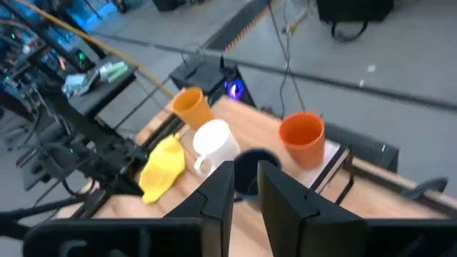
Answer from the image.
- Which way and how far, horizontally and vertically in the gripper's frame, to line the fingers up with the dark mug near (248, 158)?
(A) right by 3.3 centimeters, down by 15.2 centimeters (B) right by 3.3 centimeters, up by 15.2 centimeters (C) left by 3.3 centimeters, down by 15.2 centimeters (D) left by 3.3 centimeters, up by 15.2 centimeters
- (A)
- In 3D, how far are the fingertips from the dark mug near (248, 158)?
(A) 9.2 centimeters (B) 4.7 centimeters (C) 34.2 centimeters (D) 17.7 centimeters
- (C)
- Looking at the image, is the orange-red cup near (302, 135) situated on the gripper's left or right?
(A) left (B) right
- (B)
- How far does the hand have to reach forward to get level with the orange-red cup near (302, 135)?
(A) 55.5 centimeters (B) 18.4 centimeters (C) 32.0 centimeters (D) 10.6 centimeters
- (C)
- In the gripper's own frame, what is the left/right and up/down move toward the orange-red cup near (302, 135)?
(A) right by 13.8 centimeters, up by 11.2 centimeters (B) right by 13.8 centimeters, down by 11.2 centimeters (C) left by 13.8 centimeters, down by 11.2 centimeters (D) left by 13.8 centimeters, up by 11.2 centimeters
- (B)
